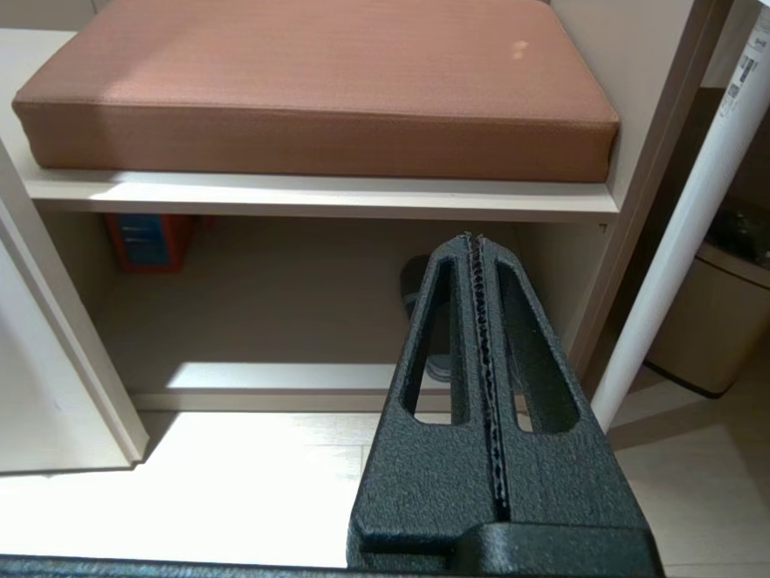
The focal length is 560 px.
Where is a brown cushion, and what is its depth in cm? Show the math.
Pixel: (223, 77)
Edges: (38, 71), (598, 86)
Size in the image = √((598 − 38)² + (86 − 71)²) = 560 px
True size ≈ 65.9 cm
Distance from the camera = focal length × true size ÷ size in the image = 560 × 65.9 ÷ 560 = 65.9 cm
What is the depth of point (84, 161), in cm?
65.5
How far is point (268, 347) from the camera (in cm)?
94.1
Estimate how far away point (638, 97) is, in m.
0.61
